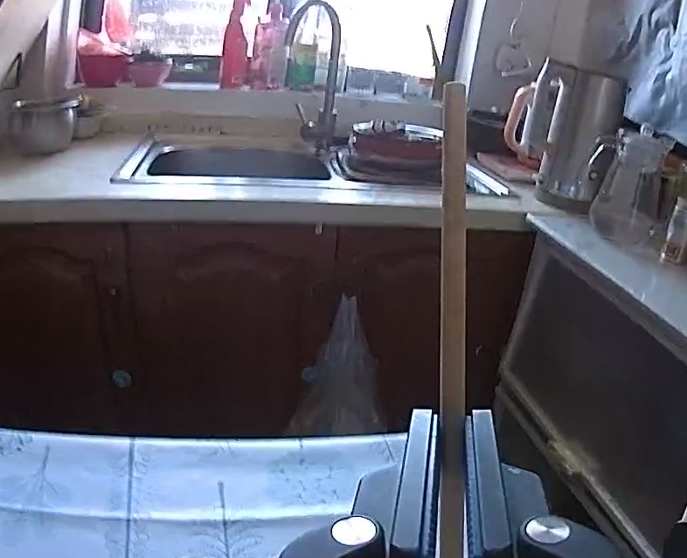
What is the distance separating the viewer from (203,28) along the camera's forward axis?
130.9cm

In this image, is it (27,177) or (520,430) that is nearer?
(27,177)

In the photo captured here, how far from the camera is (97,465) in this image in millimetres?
440

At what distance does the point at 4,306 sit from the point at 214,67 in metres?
0.829

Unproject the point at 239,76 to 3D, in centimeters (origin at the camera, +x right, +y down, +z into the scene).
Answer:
(-28.0, -50.9, 128.7)

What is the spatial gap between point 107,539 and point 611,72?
1.340 metres

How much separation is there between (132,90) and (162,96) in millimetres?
81

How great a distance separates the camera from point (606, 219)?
2.806 feet

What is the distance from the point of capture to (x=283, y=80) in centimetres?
132.2

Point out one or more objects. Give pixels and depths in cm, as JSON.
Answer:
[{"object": "white leaf-print cloth", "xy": [58, 507], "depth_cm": 38.7}]

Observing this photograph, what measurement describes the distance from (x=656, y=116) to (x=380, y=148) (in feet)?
1.971

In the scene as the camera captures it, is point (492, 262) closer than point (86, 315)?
No

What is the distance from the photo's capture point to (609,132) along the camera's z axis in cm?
91.9

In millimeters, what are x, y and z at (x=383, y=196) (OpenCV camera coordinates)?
(68, -146, 934)

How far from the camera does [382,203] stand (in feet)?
2.918

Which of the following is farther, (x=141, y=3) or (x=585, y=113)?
(x=141, y=3)

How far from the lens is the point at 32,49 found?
99.2cm

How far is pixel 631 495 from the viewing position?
25.78 inches
